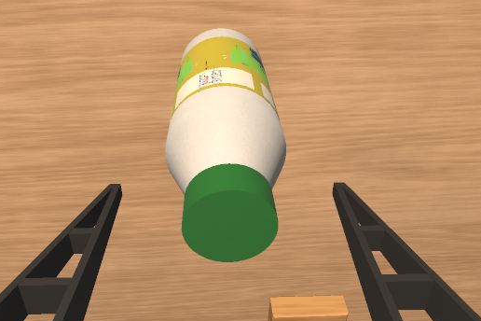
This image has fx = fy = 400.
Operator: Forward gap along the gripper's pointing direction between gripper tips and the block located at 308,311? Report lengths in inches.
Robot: 3.6 in
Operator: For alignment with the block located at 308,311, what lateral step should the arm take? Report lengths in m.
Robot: 0.064 m to the right
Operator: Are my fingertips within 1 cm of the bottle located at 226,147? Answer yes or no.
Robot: no
